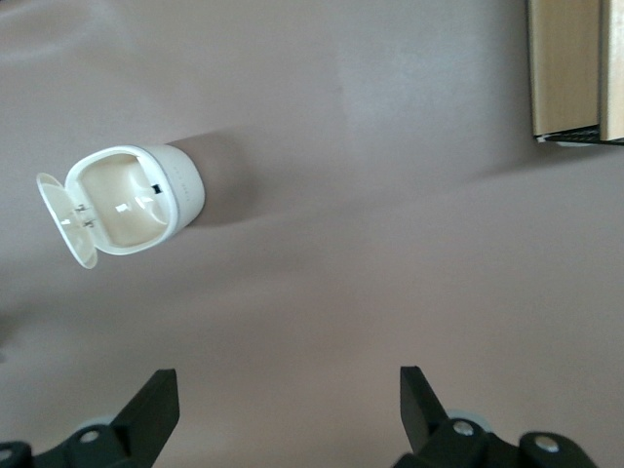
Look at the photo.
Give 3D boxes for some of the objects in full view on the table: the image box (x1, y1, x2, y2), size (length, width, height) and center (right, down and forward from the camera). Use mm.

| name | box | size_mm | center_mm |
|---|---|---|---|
| white plastic container | [37, 145, 205, 268] | [128, 121, 196] | [-227, -50, 498] |

